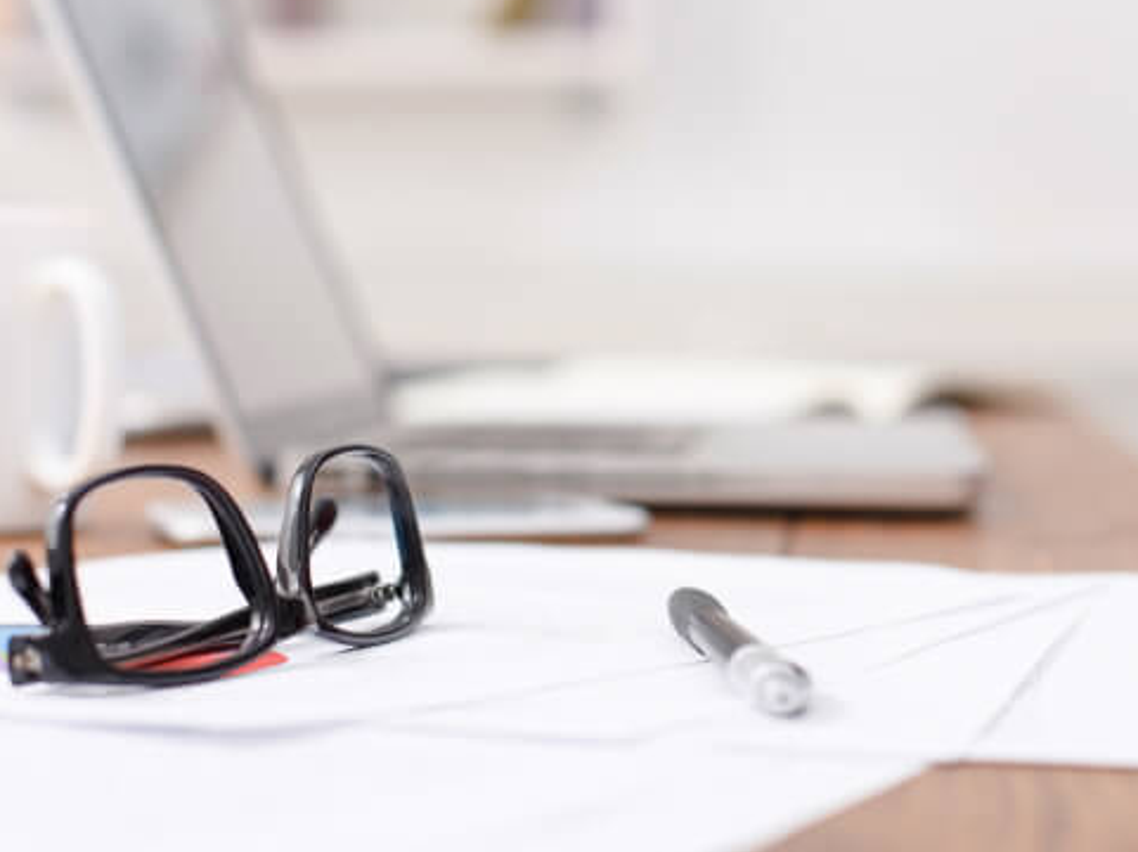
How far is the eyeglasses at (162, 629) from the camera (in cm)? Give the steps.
Edges: (9, 584), (424, 544)
True span across the line of sight ≈ 10.7 cm
Span in pixels = √((424 − 9)² + (584 − 544)²) = 417 px
Focal length ≈ 1760 px
Distance = focal length × true span / span in pixels = 1760 × 10.7 / 417 = 45.2 cm
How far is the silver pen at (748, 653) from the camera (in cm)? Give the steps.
Edges: (668, 598), (808, 711)
True span across the line of sight ≈ 4.2 cm
Span in pixels = √((808 − 668)² + (711 − 598)²) = 180 px
Distance = focal length × true span / span in pixels = 1760 × 4.2 / 180 = 41.1 cm
